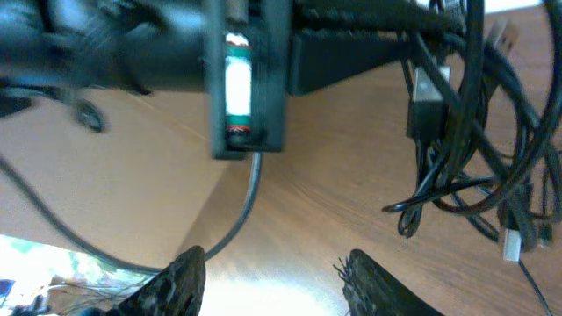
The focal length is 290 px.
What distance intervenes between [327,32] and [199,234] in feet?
2.628

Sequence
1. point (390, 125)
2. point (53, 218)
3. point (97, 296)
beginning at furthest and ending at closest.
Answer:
point (97, 296) → point (53, 218) → point (390, 125)

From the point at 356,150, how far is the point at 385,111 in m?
0.091

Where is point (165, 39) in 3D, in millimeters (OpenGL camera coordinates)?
(-40, 42, -101)

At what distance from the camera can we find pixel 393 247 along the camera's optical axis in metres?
0.410

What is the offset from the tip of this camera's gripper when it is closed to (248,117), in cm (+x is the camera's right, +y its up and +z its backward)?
(-1.1, 5.0, -1.0)

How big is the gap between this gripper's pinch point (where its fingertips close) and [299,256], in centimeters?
45.6

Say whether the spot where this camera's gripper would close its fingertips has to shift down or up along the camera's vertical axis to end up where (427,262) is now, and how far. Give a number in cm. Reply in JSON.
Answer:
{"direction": "down", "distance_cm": 10.3}

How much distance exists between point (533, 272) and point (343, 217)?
25.2 centimetres

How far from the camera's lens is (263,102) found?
0.103 metres

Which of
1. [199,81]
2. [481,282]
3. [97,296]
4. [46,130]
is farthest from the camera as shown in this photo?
[97,296]

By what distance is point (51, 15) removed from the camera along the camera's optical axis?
9.9 centimetres

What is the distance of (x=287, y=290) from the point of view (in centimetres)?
50.8

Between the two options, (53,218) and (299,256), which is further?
(53,218)

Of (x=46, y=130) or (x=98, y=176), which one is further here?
(x=98, y=176)

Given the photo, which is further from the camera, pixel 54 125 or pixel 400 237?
pixel 54 125

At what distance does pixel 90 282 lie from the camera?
2132 mm

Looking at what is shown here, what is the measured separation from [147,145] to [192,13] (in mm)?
732

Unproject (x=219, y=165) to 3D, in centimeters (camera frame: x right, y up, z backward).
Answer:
(-18.2, -2.5, -87.4)

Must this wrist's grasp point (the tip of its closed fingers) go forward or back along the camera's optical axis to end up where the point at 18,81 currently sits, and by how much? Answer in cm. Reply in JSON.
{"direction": "forward", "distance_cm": 1.9}

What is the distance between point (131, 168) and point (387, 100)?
646mm

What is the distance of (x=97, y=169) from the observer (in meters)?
0.709

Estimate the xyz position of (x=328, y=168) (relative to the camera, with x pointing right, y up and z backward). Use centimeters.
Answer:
(10.2, -2.2, -57.7)

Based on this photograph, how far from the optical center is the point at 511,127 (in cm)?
37.4

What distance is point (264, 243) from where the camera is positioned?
1.992ft

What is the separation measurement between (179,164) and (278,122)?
0.761 m

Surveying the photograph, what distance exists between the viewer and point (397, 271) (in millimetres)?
391
